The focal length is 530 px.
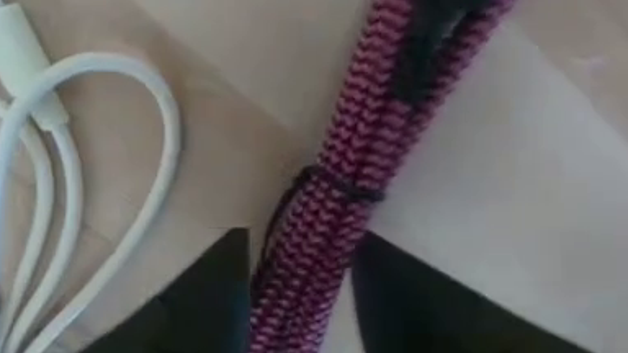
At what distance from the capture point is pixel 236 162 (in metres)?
0.10

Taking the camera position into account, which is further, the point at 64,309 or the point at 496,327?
the point at 64,309

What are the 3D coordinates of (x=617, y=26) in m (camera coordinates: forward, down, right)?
(0.102, -0.027, 0.054)

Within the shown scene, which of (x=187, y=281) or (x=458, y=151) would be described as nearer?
(x=187, y=281)

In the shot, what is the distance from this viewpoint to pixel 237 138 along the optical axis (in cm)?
10.3

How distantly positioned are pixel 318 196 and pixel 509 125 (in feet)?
0.13

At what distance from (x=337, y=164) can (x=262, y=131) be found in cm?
1.7

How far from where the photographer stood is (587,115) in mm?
108

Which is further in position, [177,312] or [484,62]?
[484,62]

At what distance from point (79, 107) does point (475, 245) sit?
8.5 cm

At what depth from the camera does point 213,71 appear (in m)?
0.10

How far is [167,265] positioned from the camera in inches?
4.43

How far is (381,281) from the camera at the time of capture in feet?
0.29

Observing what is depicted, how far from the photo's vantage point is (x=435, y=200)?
11.2cm

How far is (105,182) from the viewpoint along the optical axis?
0.341 feet

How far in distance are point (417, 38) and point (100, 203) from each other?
69 mm

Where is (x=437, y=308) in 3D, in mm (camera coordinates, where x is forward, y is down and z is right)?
(75, 18, 16)
